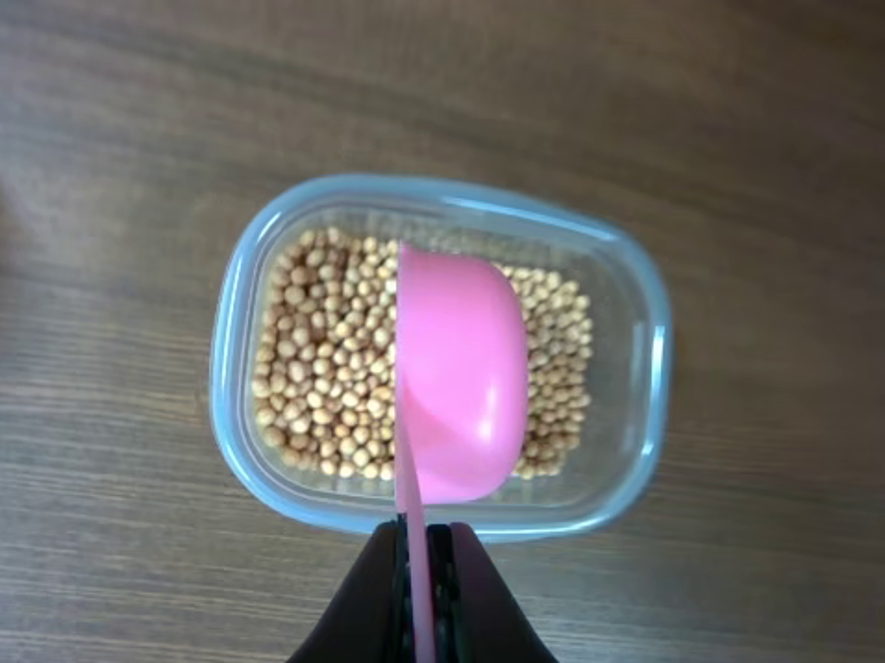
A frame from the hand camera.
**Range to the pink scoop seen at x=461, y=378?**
14.0 cm

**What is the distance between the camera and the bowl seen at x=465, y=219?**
21.5 cm

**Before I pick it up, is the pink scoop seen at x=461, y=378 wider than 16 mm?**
yes

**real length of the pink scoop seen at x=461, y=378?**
6.3 cm

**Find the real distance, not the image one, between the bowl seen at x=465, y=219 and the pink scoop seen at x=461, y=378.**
9.1 cm

